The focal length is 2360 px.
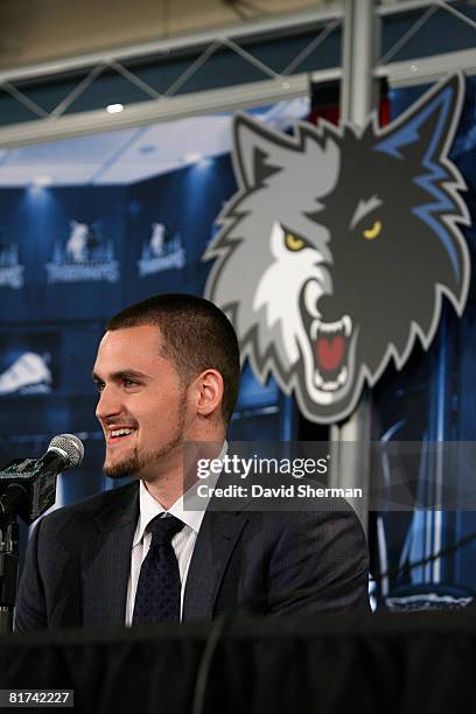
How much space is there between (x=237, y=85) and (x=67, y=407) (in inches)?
57.5

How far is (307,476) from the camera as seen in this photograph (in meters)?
3.95

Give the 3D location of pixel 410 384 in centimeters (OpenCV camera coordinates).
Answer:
(61, 10, 833)

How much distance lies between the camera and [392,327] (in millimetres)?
8328

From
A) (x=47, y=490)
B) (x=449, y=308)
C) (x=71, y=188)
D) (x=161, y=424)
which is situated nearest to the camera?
(x=47, y=490)

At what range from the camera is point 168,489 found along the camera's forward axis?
406 cm

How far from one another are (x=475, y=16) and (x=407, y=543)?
197 centimetres

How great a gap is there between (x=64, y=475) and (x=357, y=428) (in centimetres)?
142

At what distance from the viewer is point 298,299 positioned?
8.67 m

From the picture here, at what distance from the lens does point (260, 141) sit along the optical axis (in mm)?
9012

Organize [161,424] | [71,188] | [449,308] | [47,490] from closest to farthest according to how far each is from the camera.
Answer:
[47,490], [161,424], [449,308], [71,188]

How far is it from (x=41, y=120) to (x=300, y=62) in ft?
4.54

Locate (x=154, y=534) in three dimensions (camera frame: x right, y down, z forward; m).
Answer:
(-0.14, 0.30, 3.92)

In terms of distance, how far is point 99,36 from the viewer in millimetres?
10497

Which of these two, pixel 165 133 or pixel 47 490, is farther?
pixel 165 133

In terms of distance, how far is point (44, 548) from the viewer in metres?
4.06

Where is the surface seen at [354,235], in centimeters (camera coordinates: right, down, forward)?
(42, -44, 857)

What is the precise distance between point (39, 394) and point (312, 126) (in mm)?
1658

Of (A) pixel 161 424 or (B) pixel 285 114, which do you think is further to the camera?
(B) pixel 285 114

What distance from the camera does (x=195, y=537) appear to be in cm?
392

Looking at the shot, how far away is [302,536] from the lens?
3854 millimetres

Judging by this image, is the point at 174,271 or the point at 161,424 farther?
the point at 174,271

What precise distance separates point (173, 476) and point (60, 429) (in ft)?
17.4
